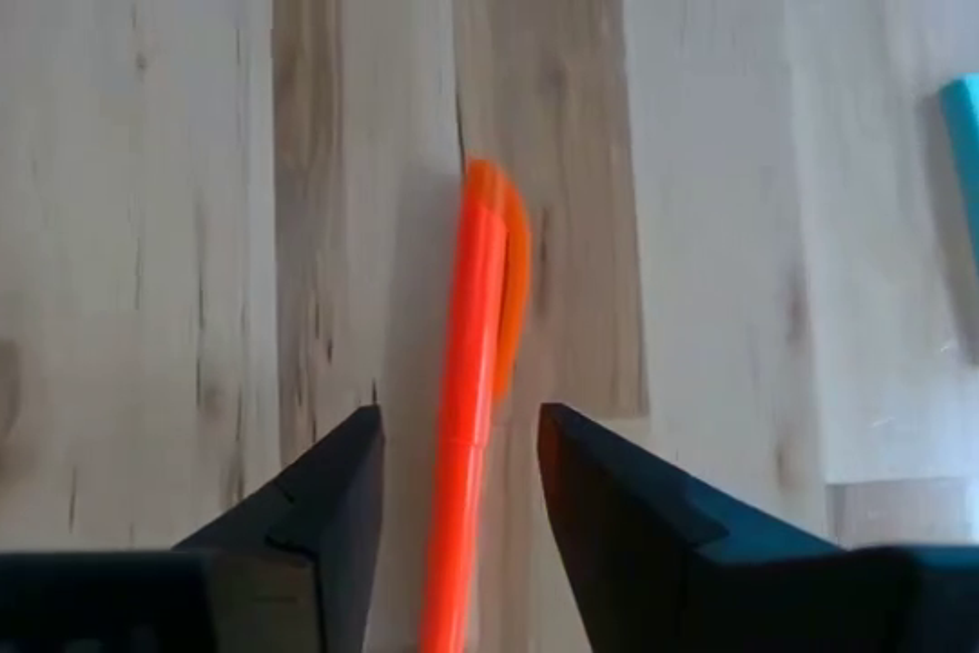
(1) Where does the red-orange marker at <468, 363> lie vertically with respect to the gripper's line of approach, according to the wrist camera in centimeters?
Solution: 0.2 cm up
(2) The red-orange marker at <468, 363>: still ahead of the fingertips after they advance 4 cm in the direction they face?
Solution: no
